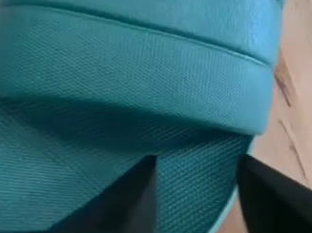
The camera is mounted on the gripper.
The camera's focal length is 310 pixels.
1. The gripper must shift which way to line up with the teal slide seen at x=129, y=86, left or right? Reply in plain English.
That's left.
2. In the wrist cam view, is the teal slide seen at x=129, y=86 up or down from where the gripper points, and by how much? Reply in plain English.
Target offset 3.3 centimeters up.
